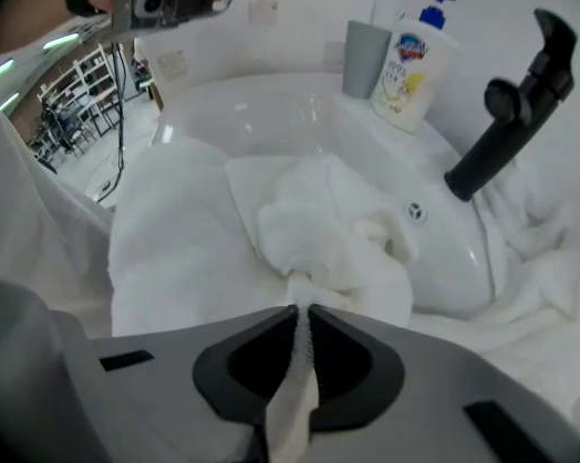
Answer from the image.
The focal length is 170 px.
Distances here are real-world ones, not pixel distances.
| direct distance the spot at pixel (229, 322)–the spot at pixel (289, 96) | 308 mm. |
| the spot at pixel (457, 179) distance to camera | 134 mm. |
| lens-to-spot at pixel (289, 96) distance | 227 mm. |
| nearer to lens (the spot at pixel (209, 95) / the spot at pixel (229, 322)) | The spot at pixel (229, 322). |
| nearer item, the spot at pixel (436, 164) vs the spot at pixel (270, 85) | The spot at pixel (436, 164). |
| the spot at pixel (239, 95) distance from viewpoint | 227 mm. |
| d(the spot at pixel (239, 95), the spot at pixel (270, 85)) | 62 mm. |
| Euclidean distance the spot at pixel (457, 179) to the spot at pixel (209, 95) | 394 mm. |
